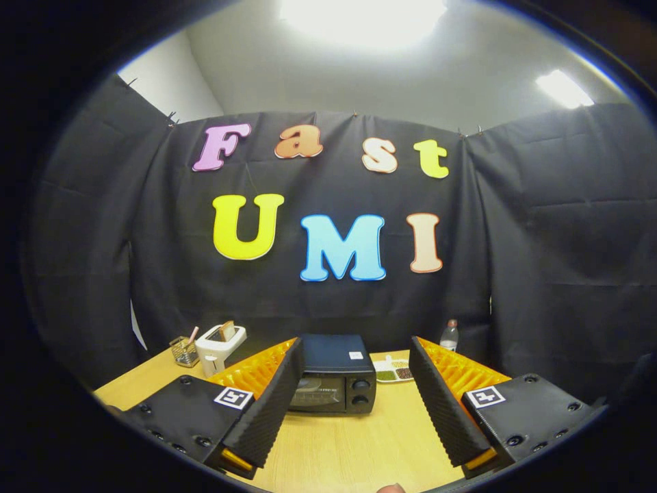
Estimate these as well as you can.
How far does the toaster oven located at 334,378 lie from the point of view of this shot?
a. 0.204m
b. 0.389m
b
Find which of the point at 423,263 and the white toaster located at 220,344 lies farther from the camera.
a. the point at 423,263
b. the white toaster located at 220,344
a
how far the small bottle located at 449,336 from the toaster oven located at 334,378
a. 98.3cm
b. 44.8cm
b
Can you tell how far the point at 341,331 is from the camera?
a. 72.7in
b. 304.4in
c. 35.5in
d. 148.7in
c
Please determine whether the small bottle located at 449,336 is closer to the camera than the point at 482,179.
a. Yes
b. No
a
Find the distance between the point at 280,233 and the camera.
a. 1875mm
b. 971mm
b
